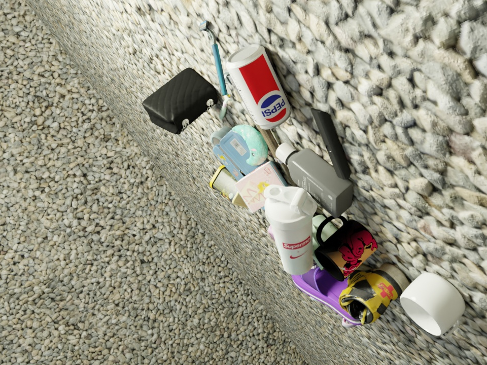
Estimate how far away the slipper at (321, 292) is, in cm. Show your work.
Opposite edges: (299, 275), (360, 324)
Real size across the view ≈ 19.9 cm
Size in pixels = sqrt((360 - 299)^2 + (324 - 275)^2) = 78 px
Focal length ≈ 470 px
Depth = focal length * real size / size in pixels = 470 * 19.9 / 78 = 119.9 cm
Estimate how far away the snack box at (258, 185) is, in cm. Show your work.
Opposite edges: (242, 199), (280, 174)
Real size across the view ≈ 10.4 cm
Size in pixels = sqrt((280 - 242)^2 + (199 - 174)^2) = 45 px
Depth = focal length * real size / size in pixels = 470 * 10.4 / 45 = 108.6 cm
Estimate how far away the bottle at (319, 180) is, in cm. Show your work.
Opposite edges: (279, 145), (350, 205)
Real size across the view ≈ 17.9 cm
Size in pixels = sqrt((350 - 279)^2 + (205 - 145)^2) = 93 px
Depth = focal length * real size / size in pixels = 470 * 17.9 / 93 = 90.5 cm
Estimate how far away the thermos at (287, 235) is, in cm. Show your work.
Opposite edges: (291, 186), (291, 275)
Real size across the view ≈ 17.9 cm
Size in pixels = 275 - 186 = 89 px
Depth = focal length * real size / size in pixels = 470 * 17.9 / 89 = 94.5 cm
